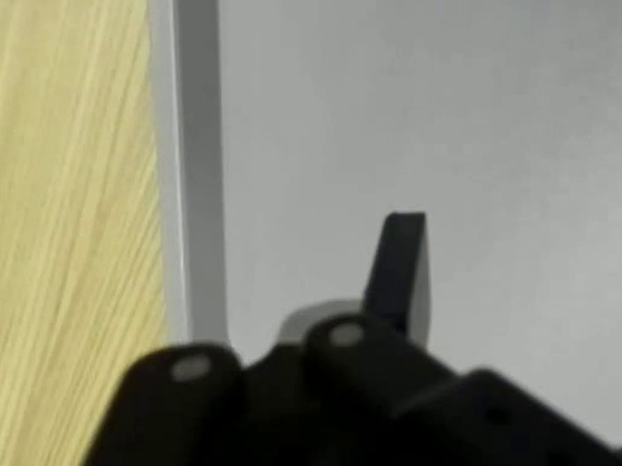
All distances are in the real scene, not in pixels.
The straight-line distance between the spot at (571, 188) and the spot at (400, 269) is 19.8 centimeters.
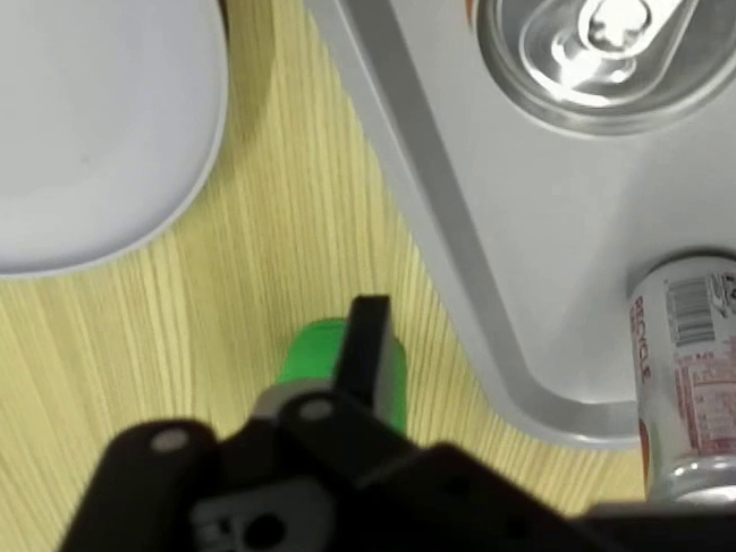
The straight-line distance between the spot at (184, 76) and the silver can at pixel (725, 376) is 21.5 centimeters.
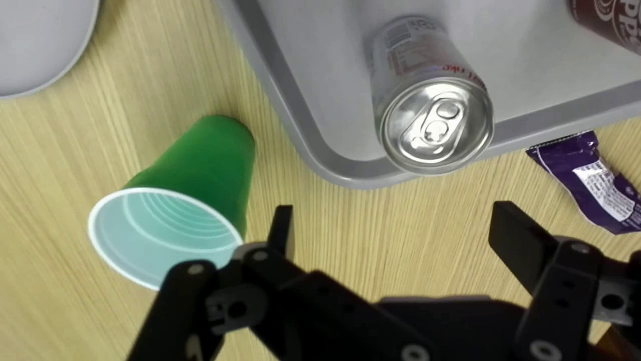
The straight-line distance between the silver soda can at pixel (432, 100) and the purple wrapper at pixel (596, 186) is 20.5 centimeters.
